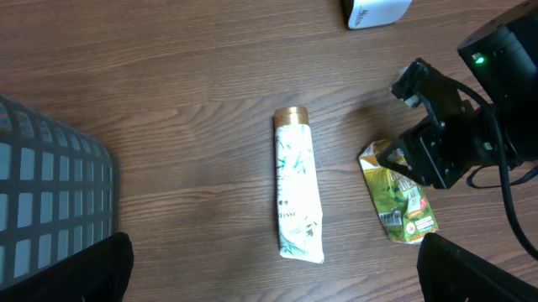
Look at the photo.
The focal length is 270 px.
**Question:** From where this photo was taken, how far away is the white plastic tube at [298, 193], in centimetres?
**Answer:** Looking through the camera, the white plastic tube at [298, 193] is about 35.6 cm away.

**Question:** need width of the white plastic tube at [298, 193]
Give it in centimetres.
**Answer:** The span of the white plastic tube at [298, 193] from edge to edge is 5.3 cm.

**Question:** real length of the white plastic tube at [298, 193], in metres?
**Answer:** The estimate for the length of the white plastic tube at [298, 193] is 0.202 m.

